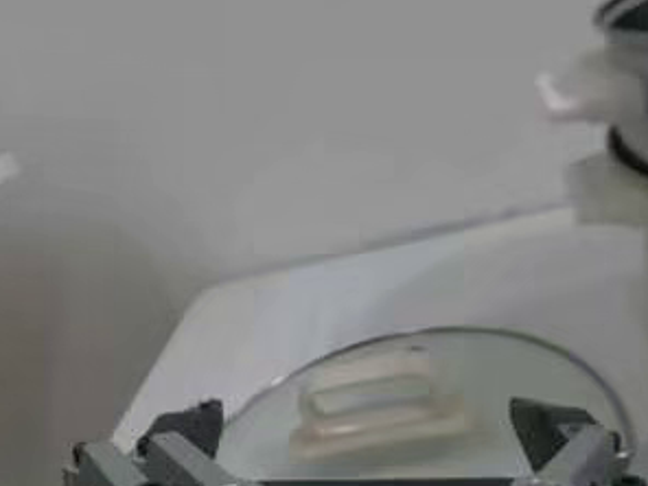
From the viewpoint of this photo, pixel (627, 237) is 622 mm away.
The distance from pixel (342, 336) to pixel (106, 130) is 352 mm.
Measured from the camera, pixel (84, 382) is 899 mm away.
